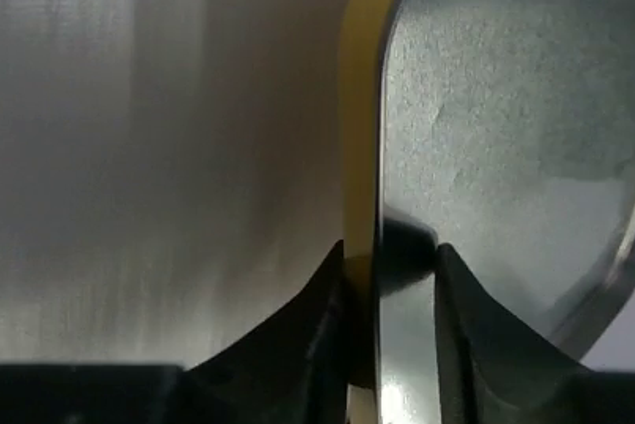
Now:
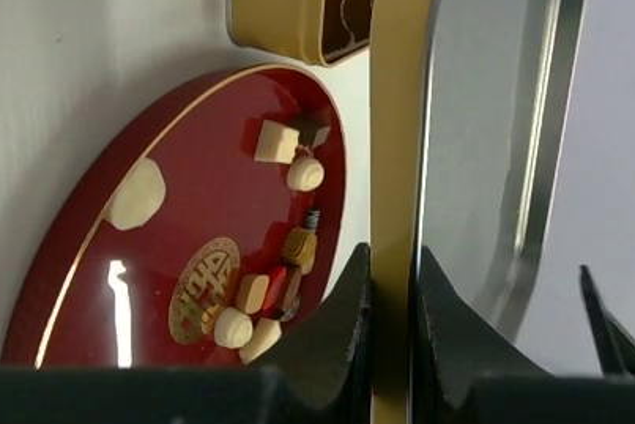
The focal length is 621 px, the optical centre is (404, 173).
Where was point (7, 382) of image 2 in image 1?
on the gripper
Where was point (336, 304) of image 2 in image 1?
on the gripper
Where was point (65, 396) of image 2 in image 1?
on the gripper
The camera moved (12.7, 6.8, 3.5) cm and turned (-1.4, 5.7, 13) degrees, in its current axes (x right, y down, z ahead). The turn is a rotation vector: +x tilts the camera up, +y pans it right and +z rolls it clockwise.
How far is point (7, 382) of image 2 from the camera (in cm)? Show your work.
Same point in image 1: it moves with the camera, so can't triangulate
Depth: about 3.3 cm
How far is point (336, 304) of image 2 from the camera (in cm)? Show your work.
Same point in image 1: it moves with the camera, so can't triangulate
Depth: about 9.9 cm
